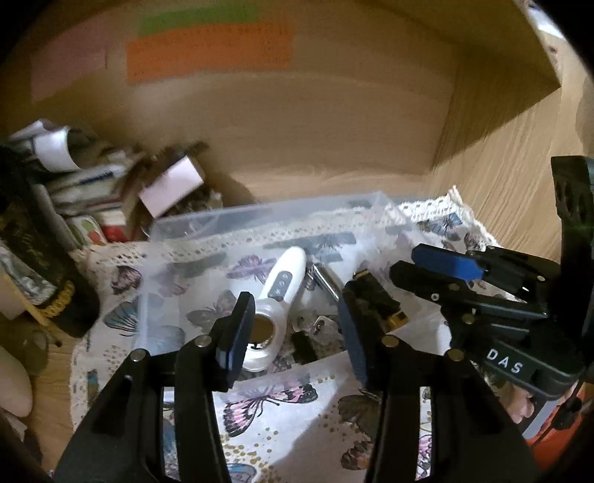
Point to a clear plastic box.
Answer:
[260,217]

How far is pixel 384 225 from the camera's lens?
0.856ft

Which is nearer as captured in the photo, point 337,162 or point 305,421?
point 305,421

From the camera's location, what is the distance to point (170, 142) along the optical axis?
0.24m

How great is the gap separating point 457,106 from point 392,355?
451mm

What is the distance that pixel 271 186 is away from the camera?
337 mm

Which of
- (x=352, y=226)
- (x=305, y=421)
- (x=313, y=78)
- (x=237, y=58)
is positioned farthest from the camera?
(x=352, y=226)

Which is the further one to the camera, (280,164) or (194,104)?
(280,164)

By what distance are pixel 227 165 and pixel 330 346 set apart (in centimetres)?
25.7

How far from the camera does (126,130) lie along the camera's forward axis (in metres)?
0.20

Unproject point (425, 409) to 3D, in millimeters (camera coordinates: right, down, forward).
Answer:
(117, 155, 140)

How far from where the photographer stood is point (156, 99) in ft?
0.64

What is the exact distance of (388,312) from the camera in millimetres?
206

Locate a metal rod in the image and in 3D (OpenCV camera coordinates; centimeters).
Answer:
[327,281], at (3.0, 4.1, 22.7)

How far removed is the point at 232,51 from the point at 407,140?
31.8 cm

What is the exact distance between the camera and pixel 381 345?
0.237 feet

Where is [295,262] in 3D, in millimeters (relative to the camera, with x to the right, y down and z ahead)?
(-2, 24, 236)

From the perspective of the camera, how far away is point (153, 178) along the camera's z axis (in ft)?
0.64

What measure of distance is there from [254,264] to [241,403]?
15.1cm
